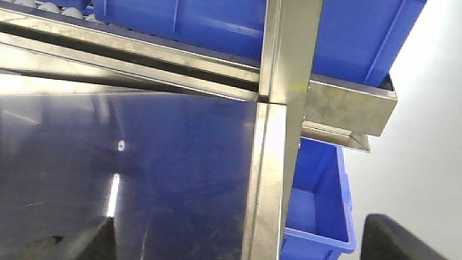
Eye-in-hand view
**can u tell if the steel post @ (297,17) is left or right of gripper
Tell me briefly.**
I'm going with right.

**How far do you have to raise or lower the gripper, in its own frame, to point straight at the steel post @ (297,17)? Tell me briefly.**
That's 1.5cm up, gripper frame.

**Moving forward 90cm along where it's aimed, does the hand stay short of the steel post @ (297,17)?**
no

